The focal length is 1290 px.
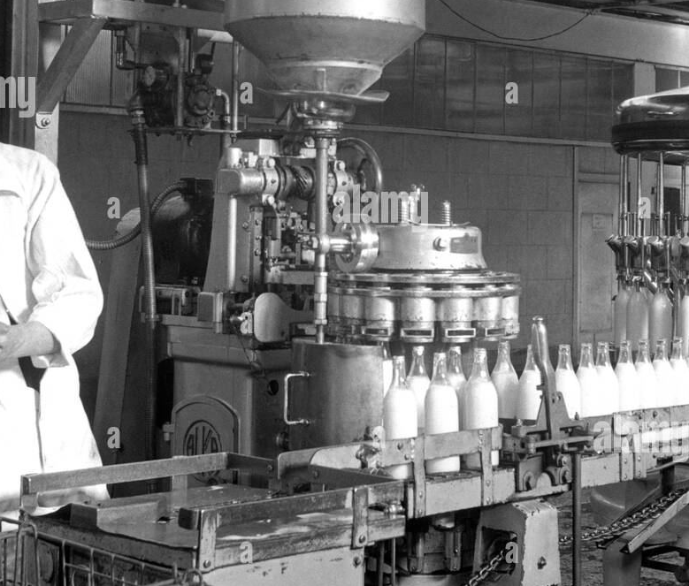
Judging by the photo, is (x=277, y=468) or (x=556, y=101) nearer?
(x=277, y=468)

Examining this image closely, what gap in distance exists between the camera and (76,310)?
2.59 m

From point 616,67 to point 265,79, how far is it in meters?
8.80

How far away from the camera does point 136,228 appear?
4450mm

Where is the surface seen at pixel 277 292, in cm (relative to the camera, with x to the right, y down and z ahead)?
(-21, 0, 396)

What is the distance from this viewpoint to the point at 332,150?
11.6 ft

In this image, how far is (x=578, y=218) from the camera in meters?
12.5

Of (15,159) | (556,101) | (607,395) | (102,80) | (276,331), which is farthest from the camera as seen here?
(556,101)

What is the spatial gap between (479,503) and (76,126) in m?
6.85

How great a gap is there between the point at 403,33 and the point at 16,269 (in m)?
1.11

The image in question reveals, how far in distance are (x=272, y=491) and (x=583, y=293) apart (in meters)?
10.3

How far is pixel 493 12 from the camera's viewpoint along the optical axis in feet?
37.8

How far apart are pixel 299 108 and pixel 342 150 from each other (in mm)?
1002

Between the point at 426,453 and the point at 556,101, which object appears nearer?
the point at 426,453

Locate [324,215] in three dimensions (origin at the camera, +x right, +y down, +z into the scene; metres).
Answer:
(-0.05, -0.20, 3.29)

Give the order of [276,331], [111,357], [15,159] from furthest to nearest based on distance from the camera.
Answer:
[111,357]
[276,331]
[15,159]

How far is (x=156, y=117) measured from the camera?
3.95m

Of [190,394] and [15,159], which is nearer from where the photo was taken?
[15,159]

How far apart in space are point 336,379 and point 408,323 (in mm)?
426

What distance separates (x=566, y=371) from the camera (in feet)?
10.4

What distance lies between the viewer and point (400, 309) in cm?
320

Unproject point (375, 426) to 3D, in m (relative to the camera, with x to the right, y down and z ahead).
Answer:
(0.07, 0.29, 2.78)

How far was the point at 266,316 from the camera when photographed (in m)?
3.84
